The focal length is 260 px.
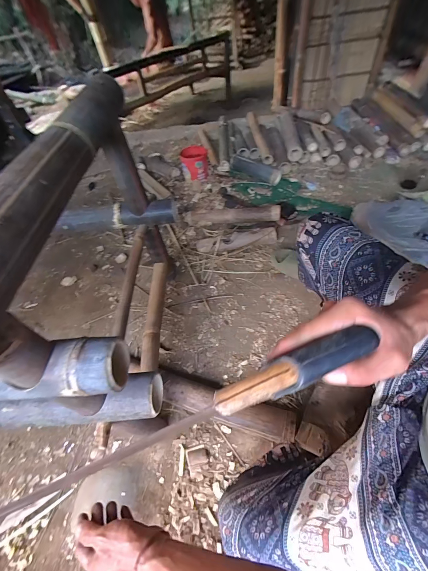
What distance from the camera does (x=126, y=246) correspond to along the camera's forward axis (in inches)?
45.69

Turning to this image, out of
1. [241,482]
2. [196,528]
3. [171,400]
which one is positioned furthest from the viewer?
[171,400]

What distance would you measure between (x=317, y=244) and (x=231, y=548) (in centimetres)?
49.2

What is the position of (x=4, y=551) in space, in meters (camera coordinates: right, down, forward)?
(-0.452, 0.573, 0.568)

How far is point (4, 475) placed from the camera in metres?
0.66

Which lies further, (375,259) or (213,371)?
(213,371)

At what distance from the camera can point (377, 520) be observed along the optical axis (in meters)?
0.33

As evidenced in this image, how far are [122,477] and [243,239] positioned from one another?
0.83m

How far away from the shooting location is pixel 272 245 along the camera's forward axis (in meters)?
1.04

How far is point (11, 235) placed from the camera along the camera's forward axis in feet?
0.85

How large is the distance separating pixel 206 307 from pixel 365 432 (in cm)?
58.1

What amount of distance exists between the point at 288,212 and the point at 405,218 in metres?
0.43

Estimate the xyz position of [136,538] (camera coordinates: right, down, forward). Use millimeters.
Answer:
(-95, 310, 322)

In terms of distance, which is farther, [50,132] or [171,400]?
[171,400]

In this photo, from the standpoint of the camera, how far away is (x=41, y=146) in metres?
0.34

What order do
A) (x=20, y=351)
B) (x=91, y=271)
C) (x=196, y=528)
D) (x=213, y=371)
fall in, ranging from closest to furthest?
(x=20, y=351)
(x=196, y=528)
(x=213, y=371)
(x=91, y=271)

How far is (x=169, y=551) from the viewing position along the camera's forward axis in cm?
30.8

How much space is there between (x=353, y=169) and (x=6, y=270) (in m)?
1.54

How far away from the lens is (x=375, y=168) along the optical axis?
1339mm

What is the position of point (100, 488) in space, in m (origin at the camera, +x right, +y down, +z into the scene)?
(-0.256, 0.459, 0.595)

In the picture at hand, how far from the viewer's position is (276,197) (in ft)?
4.02

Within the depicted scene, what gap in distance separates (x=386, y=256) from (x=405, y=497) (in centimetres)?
34.4
